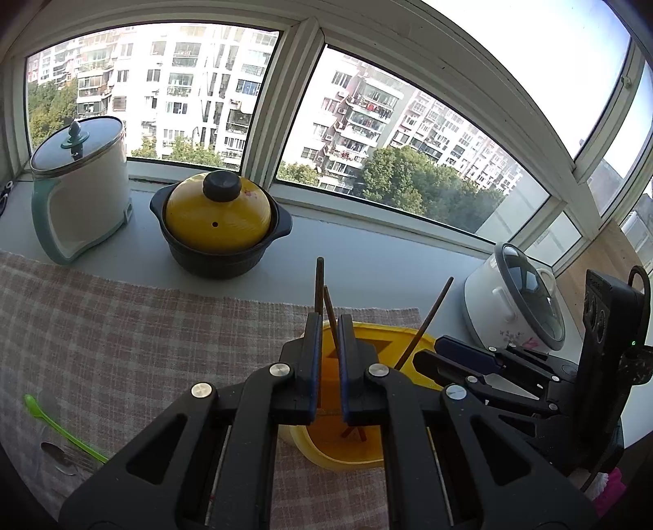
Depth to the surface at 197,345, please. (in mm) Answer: 256 millimeters
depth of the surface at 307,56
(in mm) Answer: 274 millimeters
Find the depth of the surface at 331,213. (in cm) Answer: 51.9 centimeters
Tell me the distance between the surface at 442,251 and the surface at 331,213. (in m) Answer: 0.309 meters
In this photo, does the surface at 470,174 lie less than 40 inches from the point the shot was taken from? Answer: yep
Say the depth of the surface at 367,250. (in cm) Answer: 48.9 centimeters
